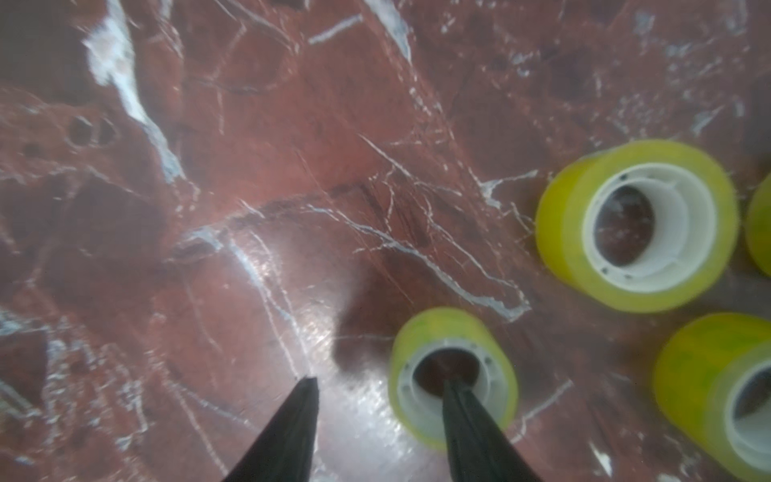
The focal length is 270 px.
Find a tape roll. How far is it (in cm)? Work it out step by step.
Location: (686, 186)
Edge pixels: (614, 149), (664, 309)
Size in the image = √((664 - 614)² + (309 - 149)²) = 168 px
Physical size ≈ 4.8 cm
Depth = focal length × physical size / size in the image = 270 × 4.8 / 168 = 7.7 cm
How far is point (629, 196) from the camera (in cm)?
9.6
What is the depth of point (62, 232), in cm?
12.2
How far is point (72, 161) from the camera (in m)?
0.12
